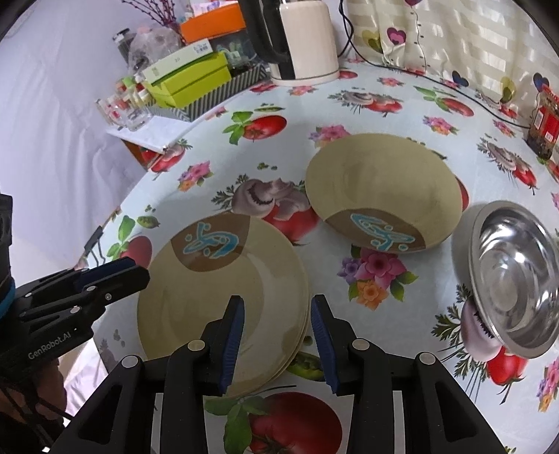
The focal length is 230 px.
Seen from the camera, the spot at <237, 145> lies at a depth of 29.7 centimetres.
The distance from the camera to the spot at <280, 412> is 11.7 centimetres.
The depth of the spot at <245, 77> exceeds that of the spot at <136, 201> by 12.8 centimetres.
